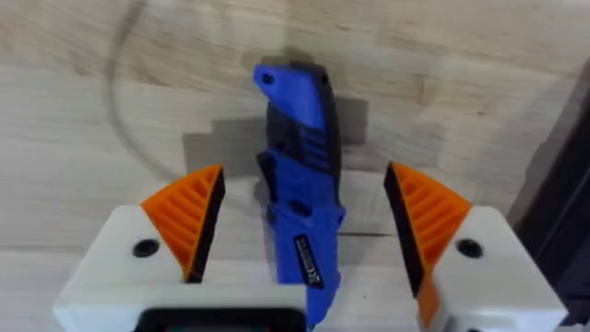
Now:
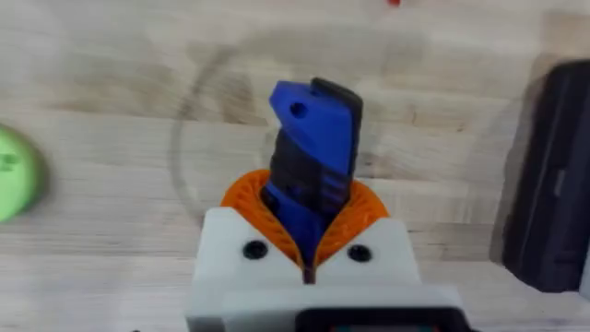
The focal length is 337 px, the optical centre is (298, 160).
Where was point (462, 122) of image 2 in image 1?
[486, 102]
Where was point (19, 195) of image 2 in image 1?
out of view
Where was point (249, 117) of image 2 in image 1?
[174, 76]
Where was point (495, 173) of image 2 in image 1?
[515, 172]
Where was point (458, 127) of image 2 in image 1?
[479, 110]
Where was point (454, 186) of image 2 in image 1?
[458, 185]
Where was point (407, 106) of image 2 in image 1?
[412, 75]
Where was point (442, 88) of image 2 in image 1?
[467, 53]
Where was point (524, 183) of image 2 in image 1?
[549, 189]
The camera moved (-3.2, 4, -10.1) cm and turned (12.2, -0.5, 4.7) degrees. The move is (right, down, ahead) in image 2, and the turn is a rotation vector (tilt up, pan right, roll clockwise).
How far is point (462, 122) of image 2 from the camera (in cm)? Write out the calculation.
Match in image 1: (486, 102)
Lens distortion: small
Corrected for the turn = (486, 102) rotated by (-12.2, 0.5, -4.7) degrees = (484, 159)
Disparity in y = 159 - 122 = 37 px
Pixels from centre = 159 - 160 = -1 px
Depth = (focal length * move down - pixels from centre * move ahead) / disparity = (337 * 4 - (-1) * (-10.1)) / 37 = (1348 - 10.1) / 37 = 1337.9 / 37 = 36.2 cm
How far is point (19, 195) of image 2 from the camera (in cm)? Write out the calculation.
Match in image 1: out of view, so can't triangulate
Depth by eye ~ 28.4 cm
